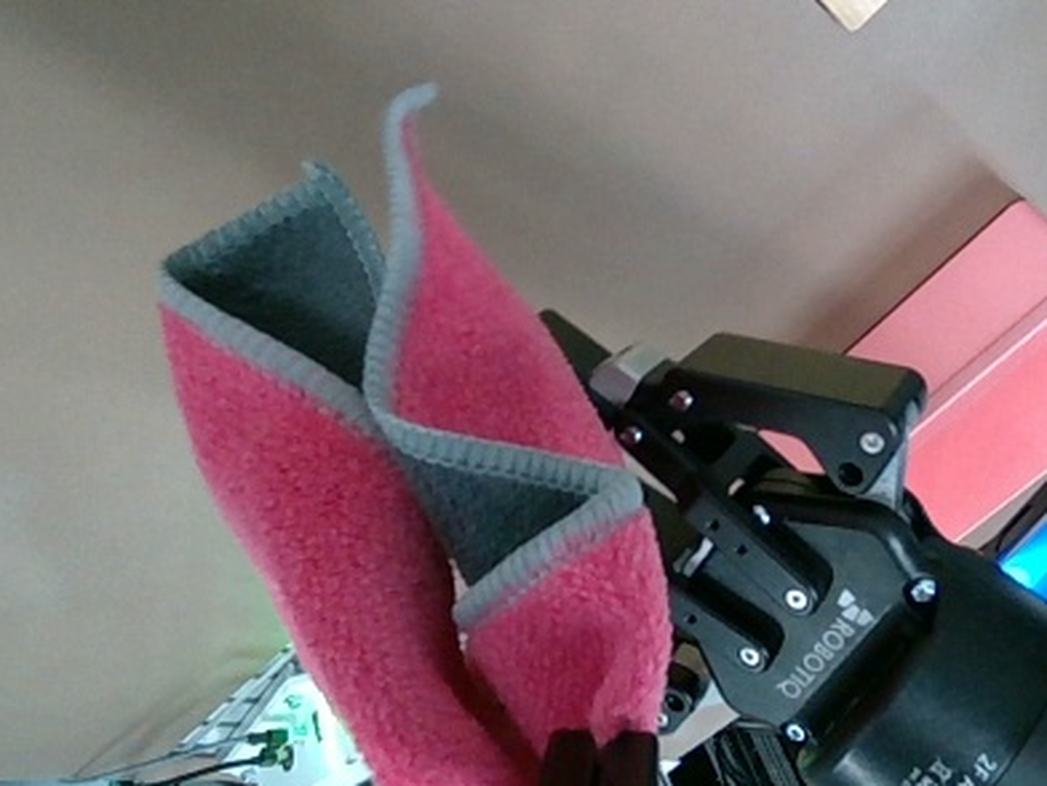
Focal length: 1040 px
required jaw opening for the crimson-pink cloth (mm): 60
longest side of the crimson-pink cloth (mm): 97
sensor-to-crimson-pink cloth distance (mm): 158
